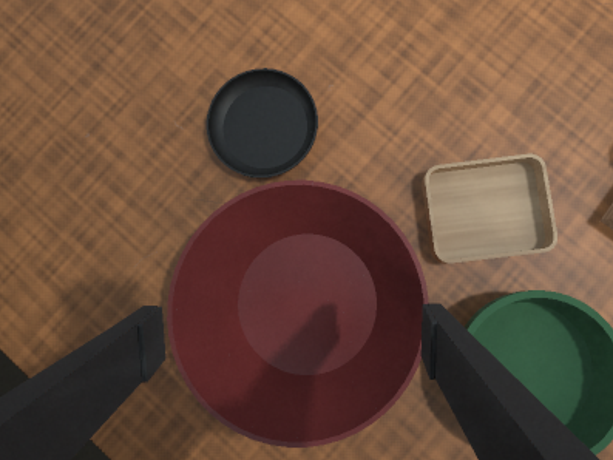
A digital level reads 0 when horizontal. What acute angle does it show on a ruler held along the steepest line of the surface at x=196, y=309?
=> Approximately 62 degrees
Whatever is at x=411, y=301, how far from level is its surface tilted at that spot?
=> Approximately 64 degrees
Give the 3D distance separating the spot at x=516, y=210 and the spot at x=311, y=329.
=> Approximately 13.0 cm
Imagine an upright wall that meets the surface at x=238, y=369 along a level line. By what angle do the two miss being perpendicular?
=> Approximately 61 degrees
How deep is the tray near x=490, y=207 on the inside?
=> Approximately 1.1 cm
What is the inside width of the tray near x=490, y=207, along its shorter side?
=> Approximately 4.9 cm
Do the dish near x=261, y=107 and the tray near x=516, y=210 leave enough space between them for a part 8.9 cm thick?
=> No
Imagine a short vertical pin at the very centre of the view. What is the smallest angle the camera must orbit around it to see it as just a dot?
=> Approximately 9 degrees
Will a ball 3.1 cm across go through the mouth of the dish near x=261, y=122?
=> Yes
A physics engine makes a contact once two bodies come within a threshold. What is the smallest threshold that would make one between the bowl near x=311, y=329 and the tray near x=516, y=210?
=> Approximately 2.7 cm
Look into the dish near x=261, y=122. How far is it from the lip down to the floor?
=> Approximately 0.8 cm
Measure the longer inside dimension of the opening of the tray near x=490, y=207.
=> Approximately 6.0 cm
